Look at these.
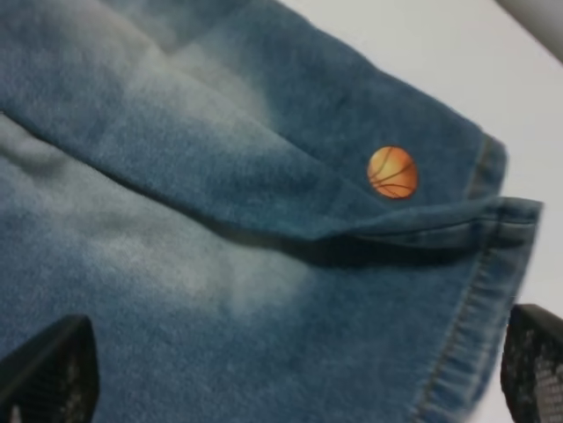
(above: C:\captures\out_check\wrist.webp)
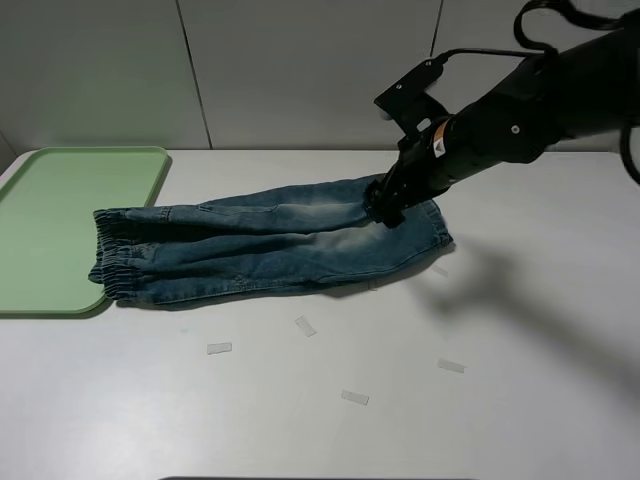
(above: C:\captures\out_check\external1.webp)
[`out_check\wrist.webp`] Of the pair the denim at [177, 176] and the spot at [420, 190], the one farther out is the spot at [420, 190].
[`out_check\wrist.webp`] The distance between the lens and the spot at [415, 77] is 11.9 inches.
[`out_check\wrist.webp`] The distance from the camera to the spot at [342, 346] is 9.4 inches.
